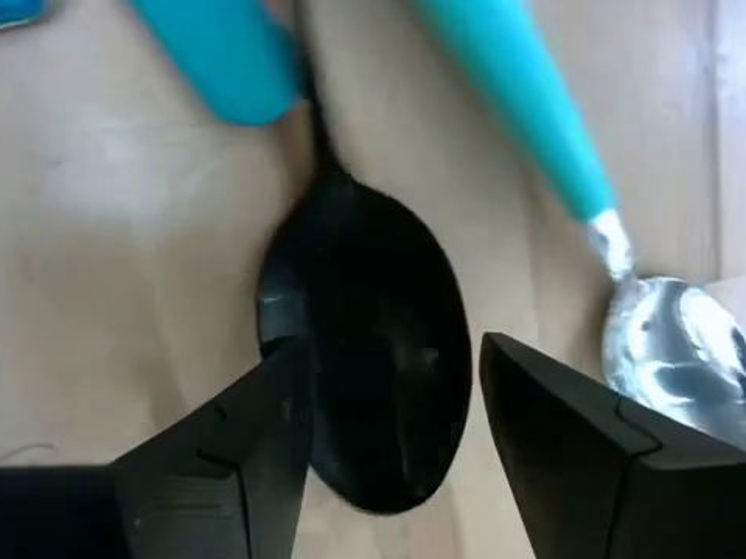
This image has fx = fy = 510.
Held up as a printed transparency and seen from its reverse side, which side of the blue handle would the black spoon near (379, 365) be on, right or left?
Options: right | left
left
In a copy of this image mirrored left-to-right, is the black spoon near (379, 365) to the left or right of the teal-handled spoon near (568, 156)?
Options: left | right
right
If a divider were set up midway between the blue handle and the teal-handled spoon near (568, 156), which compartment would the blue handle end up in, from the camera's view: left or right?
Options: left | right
left
